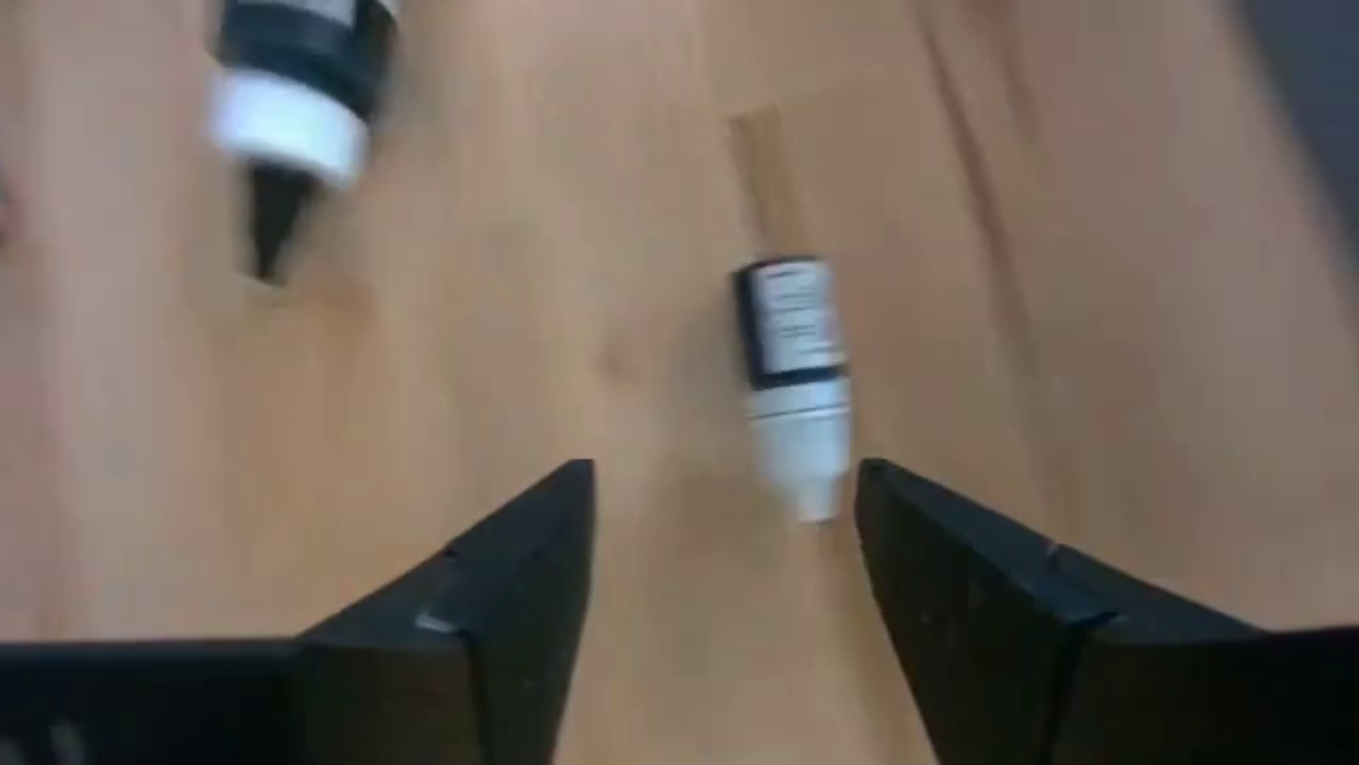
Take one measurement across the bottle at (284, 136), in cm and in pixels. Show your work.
Physical size ~ 3.1 cm
Edge pixels: (212, 130), (366, 144)
Size in pixels = sqrt((366 - 212)**2 + (144 - 130)**2) = 155 px
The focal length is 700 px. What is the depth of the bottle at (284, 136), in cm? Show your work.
Distance from the camera = focal length * physical size / size in pixels = 700 * 3.1 / 155 = 14.0 cm
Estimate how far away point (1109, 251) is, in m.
0.14
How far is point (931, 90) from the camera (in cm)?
14.5
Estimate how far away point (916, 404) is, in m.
0.14
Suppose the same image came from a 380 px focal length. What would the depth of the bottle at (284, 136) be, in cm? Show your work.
Distance from the camera = focal length * physical size / size in pixels = 380 * 3.1 / 155 = 7.6 cm
